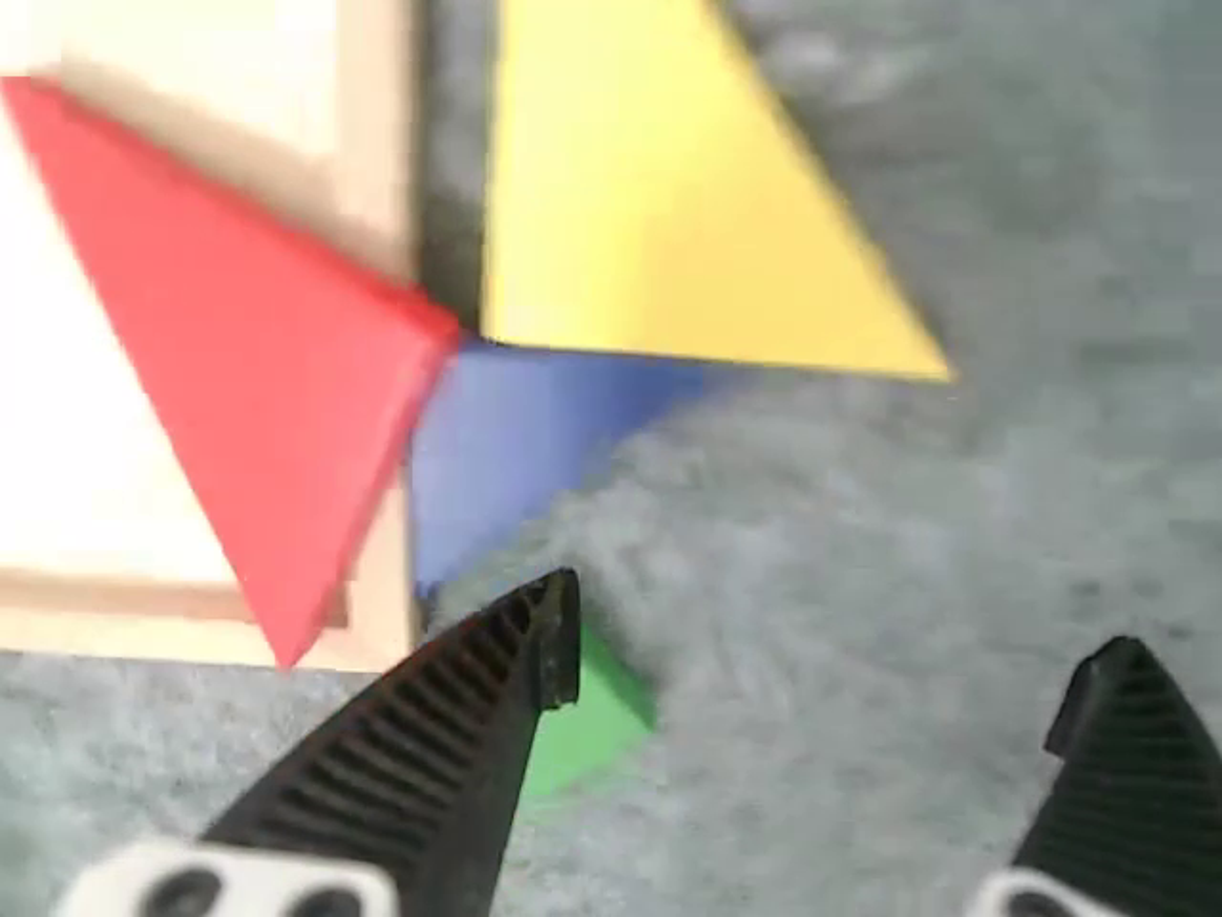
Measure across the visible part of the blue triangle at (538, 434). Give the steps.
Physical size ≈ 3.0 cm
Endpoints: (471, 345), (577, 485)
Apparent size = sqrt((577 - 471)^2 + (485 - 345)^2) = 176 px
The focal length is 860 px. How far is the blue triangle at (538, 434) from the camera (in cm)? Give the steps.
Depth = focal length * physical size / apparent size = 860 * 3.0 / 176 = 14.7 cm
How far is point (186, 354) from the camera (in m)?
0.129
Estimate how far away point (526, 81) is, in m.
0.115
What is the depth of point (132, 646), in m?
0.158
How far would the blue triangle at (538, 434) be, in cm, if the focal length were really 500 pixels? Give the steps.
Depth = focal length * physical size / apparent size = 500 * 3.0 / 176 = 8.5 cm
